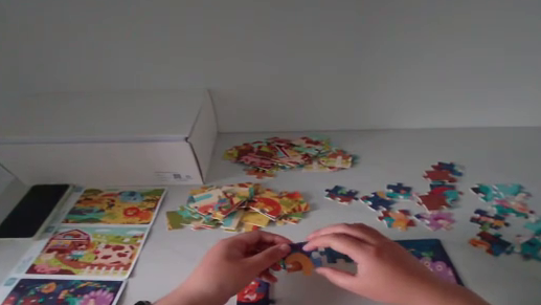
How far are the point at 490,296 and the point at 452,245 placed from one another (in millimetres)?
103

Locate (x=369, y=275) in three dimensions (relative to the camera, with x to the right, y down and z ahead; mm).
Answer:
(102, 163, 308)

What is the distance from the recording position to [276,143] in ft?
2.37

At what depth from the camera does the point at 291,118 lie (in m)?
0.81

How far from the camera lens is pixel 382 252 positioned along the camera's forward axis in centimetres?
31.7

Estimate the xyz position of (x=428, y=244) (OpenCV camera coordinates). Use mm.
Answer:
(241, 179, 471)

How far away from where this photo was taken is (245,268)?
0.33 metres

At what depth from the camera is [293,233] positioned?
19.99 inches

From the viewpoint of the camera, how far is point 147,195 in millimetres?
605

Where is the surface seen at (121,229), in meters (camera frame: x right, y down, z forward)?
(-0.252, 0.166, 0.528)

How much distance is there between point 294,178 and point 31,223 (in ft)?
1.57

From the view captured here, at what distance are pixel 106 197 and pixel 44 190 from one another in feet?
0.42

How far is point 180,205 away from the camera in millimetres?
569

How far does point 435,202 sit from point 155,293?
491 mm

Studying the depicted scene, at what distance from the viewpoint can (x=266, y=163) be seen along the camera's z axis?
67.3 centimetres

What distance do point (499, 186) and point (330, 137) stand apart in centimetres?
35.0

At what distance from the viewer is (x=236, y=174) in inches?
26.18
